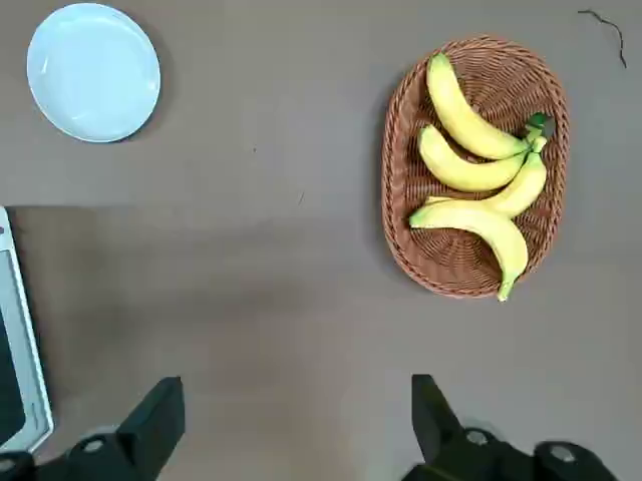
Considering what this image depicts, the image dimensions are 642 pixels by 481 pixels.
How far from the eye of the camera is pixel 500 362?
609 mm

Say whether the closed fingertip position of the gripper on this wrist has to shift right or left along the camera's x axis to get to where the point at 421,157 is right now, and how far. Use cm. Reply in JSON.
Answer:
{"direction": "right", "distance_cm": 14.2}

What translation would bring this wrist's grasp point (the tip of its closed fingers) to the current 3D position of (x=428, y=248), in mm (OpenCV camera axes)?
(158, -46, 390)

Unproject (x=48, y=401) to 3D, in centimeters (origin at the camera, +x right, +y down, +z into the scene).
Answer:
(-42.6, 24.8, 60.0)

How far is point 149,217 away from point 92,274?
127mm

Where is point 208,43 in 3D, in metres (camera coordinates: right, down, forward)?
(-0.160, -0.278, 0.539)

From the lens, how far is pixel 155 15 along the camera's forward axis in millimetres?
534

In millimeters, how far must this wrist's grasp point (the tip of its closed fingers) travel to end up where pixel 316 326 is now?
450

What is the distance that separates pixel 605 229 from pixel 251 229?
20.85 inches

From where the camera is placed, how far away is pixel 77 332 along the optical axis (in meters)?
0.602

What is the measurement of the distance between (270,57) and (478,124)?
29.6 centimetres

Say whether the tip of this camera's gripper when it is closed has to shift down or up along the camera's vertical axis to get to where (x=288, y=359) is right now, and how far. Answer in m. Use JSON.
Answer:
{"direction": "down", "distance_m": 0.129}

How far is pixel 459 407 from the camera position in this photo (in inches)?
24.39

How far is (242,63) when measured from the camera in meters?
0.543

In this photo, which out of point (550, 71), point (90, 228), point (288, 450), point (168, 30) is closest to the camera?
point (550, 71)

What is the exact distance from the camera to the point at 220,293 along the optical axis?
592 mm

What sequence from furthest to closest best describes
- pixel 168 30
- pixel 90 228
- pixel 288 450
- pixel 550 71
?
pixel 288 450 → pixel 90 228 → pixel 168 30 → pixel 550 71

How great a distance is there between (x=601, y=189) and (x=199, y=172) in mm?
591

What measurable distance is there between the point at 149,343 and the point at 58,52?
1.436 ft

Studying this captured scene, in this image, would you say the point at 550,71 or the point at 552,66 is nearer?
the point at 550,71

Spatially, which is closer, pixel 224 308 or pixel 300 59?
pixel 300 59

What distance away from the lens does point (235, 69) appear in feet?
1.785

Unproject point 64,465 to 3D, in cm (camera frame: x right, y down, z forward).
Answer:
(-6.0, 5.2, 9.0)

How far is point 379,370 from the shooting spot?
0.610m

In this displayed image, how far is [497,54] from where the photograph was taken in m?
0.488

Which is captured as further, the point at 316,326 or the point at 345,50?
the point at 316,326

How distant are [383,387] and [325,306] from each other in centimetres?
16.3
